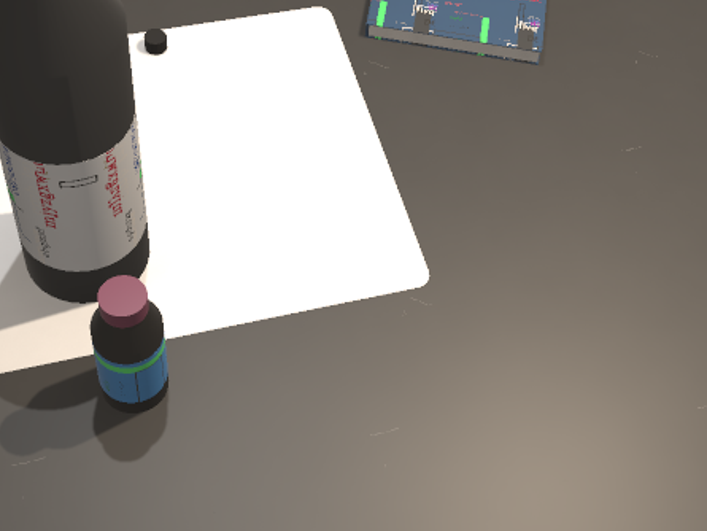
1. What's the extra depth of the surface at (x=421, y=202) beyond the surface at (x=326, y=530)? Tell me briefly.
The gap is 0.154 m.
2. Give me the direct distance from the surface at (x=421, y=202) to the bottle at (x=129, y=345). Tell me briefly.
I'd say 0.281 m.
3. What's the distance to the bottle at (x=129, y=345) from the camera position? Tell me briefly.
I'd estimate 0.814 m.
4. What depth would a depth sensor at the camera report for the surface at (x=50, y=242)? Tell me briefly.
Somewhere near 0.867 m.
